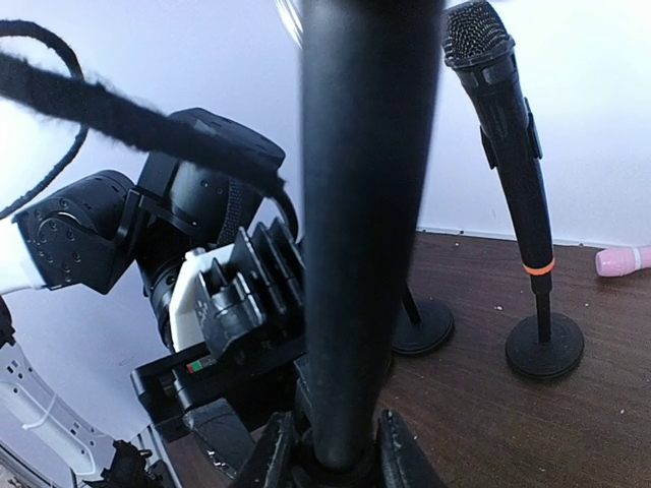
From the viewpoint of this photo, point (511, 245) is 59.1 centimeters away.
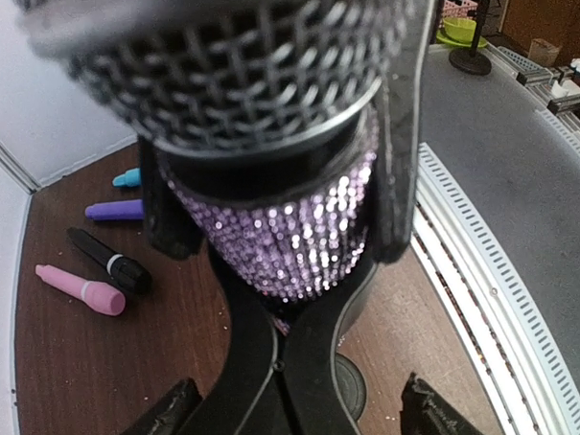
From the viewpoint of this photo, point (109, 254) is 44.6 centimeters away.
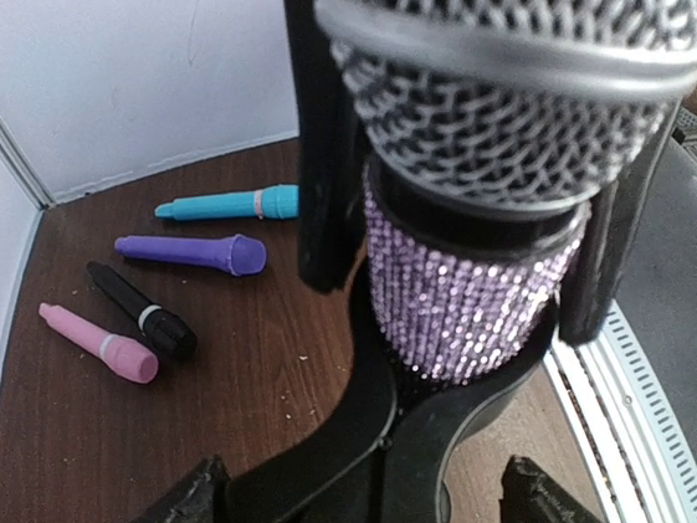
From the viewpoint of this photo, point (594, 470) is 33.2 centimeters away.
